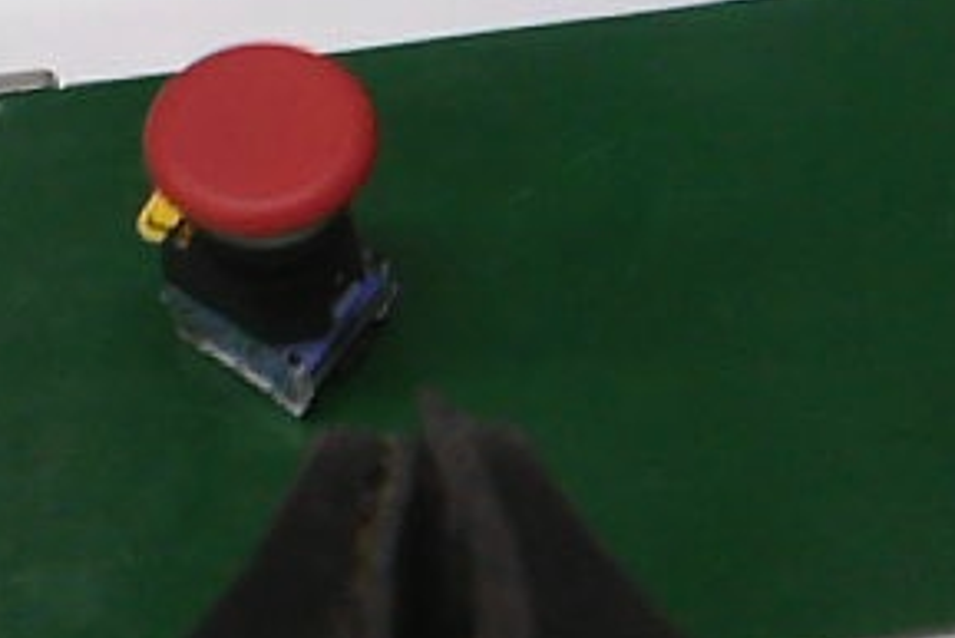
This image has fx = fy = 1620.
Question: Estimate the camera's range to the red button at <259, 137>. Round it. Write numbers in words.
Answer: Twenty-seven centimetres

Question: In the real world, how wide is the red button at <259, 137>? Round it. Write numbers in words.
Answer: Four centimetres

